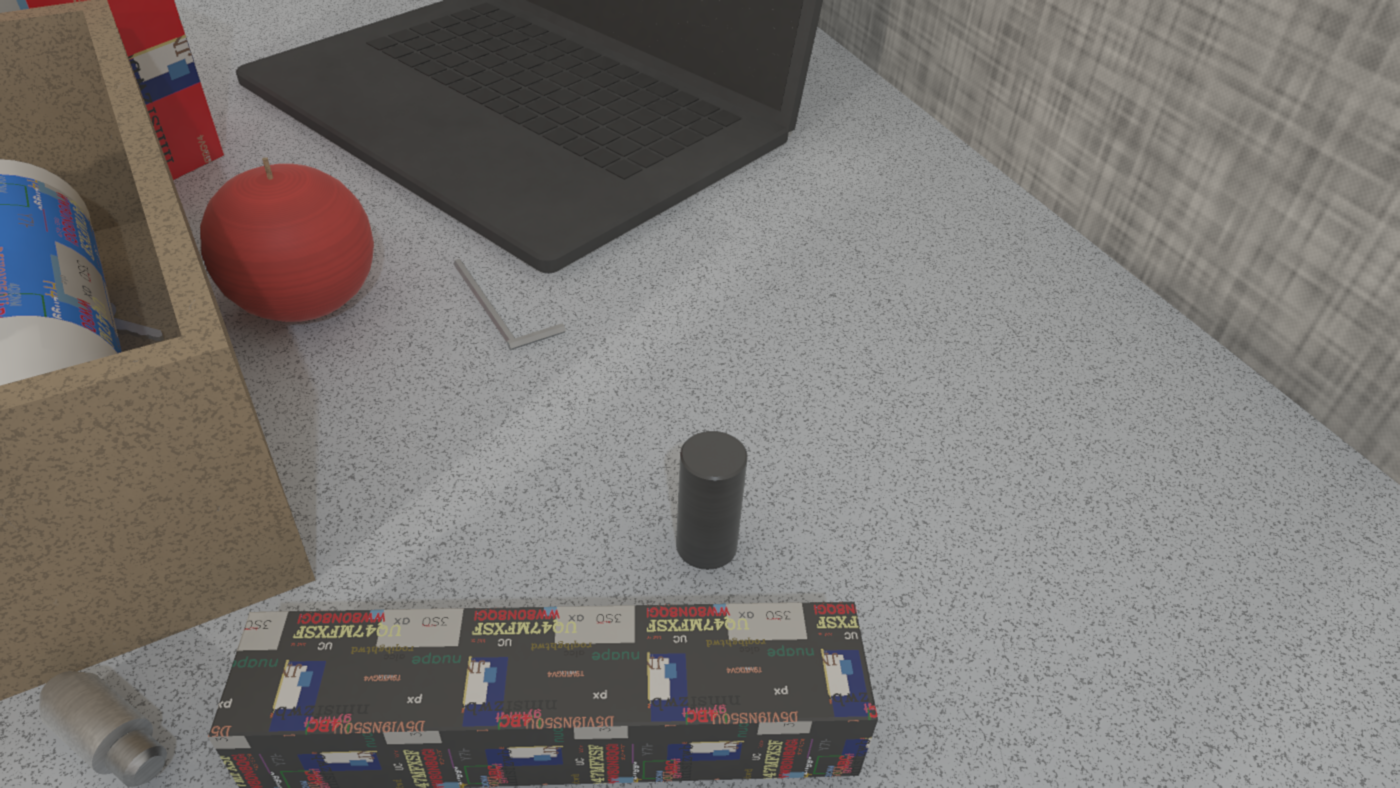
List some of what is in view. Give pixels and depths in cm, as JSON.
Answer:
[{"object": "hex key", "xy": [498, 319], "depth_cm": 49.6}, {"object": "plug", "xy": [101, 727], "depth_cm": 31.2}]

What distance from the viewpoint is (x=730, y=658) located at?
319 millimetres

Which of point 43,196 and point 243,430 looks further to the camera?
point 43,196

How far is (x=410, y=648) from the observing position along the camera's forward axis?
31.6cm

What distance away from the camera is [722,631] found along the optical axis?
32.6 centimetres

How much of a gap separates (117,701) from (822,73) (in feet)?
1.990

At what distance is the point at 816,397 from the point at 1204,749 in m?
0.215

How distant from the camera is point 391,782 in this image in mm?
318

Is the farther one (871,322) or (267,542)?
(871,322)

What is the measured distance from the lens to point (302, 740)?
0.972 feet

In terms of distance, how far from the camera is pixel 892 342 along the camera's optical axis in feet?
1.654

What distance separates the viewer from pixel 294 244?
447 mm

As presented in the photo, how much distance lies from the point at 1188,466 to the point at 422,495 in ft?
1.132

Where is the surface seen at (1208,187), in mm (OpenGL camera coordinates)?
(260, 106, -498)

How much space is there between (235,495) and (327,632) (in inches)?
2.36

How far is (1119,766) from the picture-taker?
1.115ft

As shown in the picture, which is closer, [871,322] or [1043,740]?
[1043,740]

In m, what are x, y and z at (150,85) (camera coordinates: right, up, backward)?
(-0.310, 0.174, -0.549)
